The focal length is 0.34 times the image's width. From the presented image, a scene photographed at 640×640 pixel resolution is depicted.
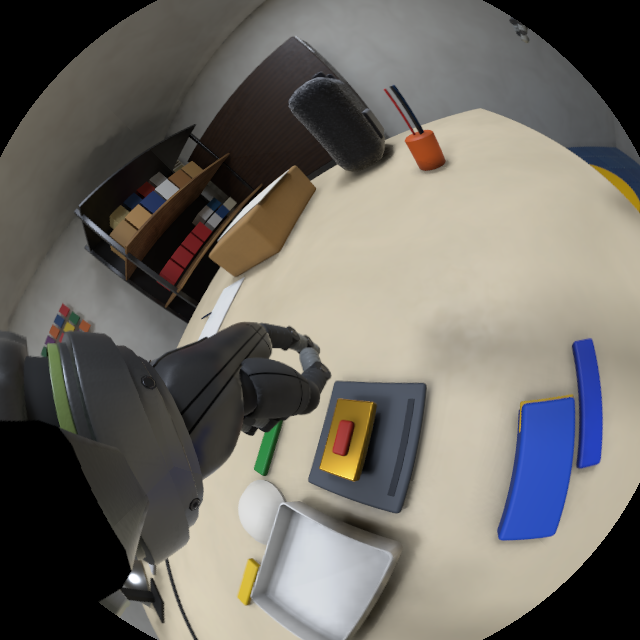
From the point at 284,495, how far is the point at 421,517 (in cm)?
19.9

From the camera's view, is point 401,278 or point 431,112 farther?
point 431,112

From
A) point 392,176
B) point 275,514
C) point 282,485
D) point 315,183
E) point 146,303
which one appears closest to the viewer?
point 275,514

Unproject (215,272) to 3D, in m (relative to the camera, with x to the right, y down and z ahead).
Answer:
(-1.423, -0.647, 2.664)

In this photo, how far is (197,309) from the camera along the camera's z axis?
1293 millimetres

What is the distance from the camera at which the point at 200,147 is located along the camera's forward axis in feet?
5.823

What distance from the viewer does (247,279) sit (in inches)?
33.30

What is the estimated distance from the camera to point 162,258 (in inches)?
82.45

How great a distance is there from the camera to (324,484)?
0.211m

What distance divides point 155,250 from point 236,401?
2.927 meters

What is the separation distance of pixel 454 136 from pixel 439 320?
77.2 cm

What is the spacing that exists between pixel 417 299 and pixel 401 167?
0.557m

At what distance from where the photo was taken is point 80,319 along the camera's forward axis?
1.394 meters

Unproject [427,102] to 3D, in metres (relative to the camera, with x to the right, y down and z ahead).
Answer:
(1.120, -2.266, 1.220)

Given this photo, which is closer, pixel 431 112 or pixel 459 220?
pixel 459 220

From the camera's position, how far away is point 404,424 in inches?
7.86

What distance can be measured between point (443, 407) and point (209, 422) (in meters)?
0.230

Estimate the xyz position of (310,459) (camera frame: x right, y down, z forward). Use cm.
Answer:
(-1.3, 19.5, 26.0)

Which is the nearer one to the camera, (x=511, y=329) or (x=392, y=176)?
(x=511, y=329)

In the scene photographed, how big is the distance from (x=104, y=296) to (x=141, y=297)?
527 millimetres

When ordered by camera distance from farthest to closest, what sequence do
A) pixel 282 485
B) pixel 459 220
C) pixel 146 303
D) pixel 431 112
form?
pixel 146 303
pixel 431 112
pixel 459 220
pixel 282 485

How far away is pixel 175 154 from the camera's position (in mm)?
1735

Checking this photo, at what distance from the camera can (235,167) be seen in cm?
203.8
